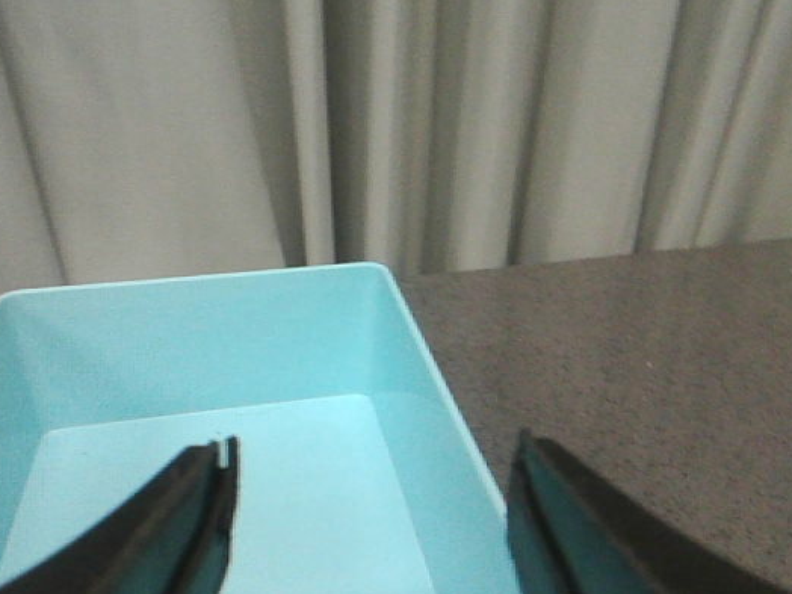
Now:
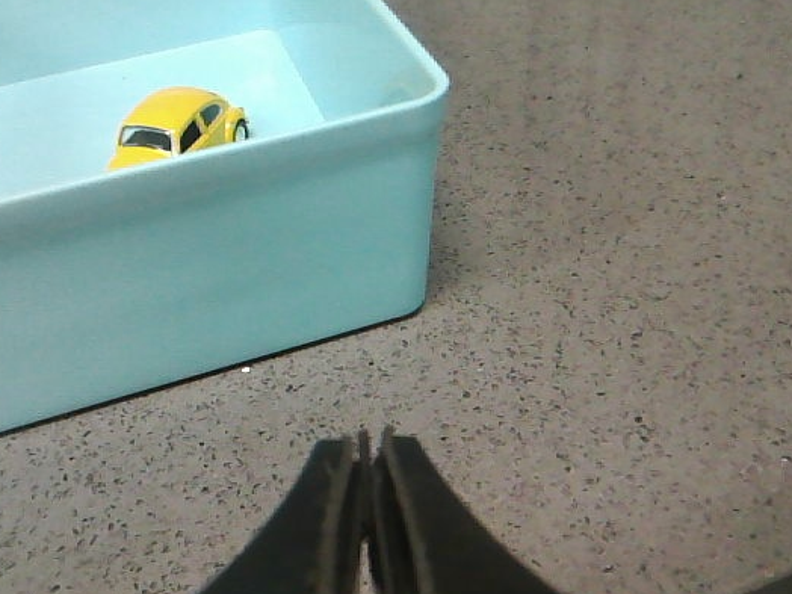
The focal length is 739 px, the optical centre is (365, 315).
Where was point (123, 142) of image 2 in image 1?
hidden
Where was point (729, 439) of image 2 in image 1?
out of view
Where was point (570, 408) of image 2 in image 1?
out of view
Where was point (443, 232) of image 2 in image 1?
out of view
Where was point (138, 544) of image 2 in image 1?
out of view
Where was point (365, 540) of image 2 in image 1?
on the gripper
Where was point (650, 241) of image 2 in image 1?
out of view
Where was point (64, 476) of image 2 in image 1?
out of view
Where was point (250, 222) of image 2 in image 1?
out of view
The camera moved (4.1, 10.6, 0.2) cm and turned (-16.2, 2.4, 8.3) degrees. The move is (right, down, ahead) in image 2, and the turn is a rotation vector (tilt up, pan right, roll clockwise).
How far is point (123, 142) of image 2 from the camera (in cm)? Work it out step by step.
Match in image 1: hidden, so can't triangulate
Depth: about 36.2 cm
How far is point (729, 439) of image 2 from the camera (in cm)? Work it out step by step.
Match in image 1: out of view, so can't triangulate
Depth: about 25.6 cm
